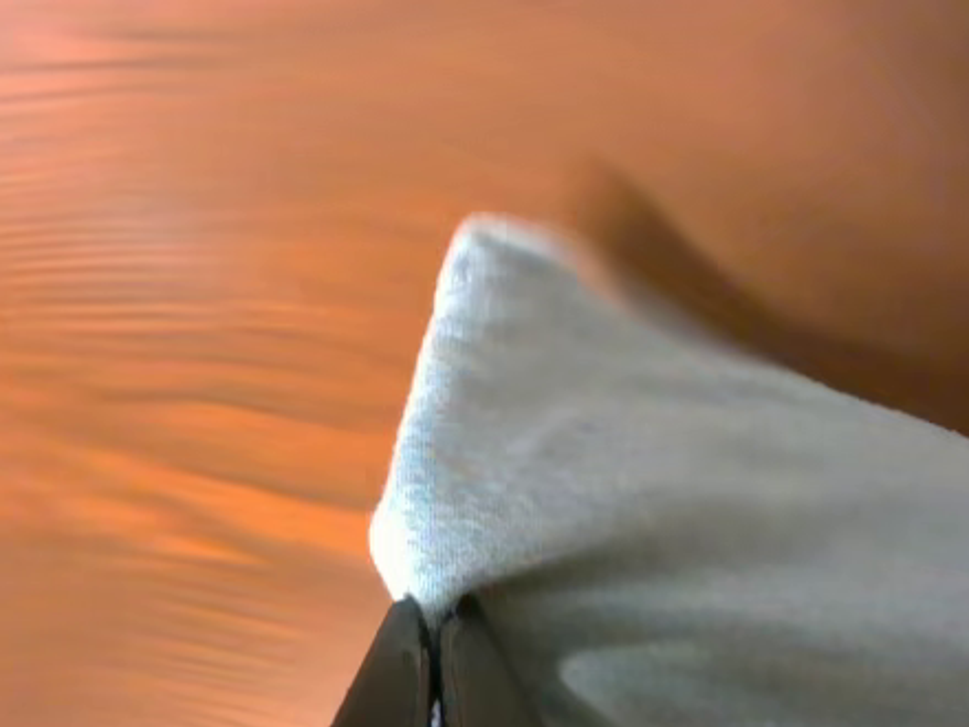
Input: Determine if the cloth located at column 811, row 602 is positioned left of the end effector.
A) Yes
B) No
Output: B
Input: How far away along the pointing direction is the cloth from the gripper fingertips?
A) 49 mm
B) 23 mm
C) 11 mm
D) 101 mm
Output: A
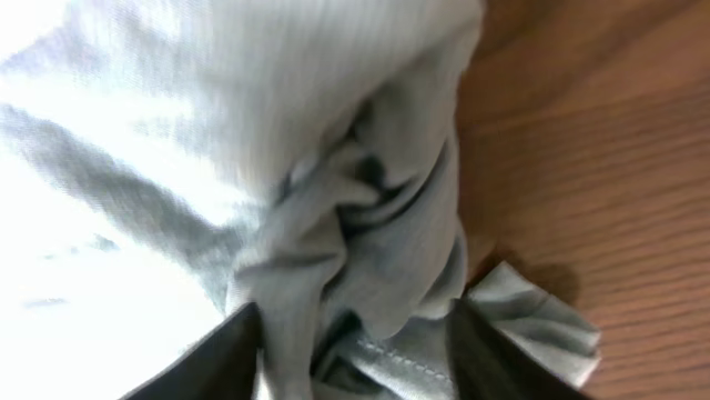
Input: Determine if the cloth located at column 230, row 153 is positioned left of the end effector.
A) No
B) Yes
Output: B
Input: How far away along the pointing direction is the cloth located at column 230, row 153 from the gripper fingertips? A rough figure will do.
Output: 24 mm.
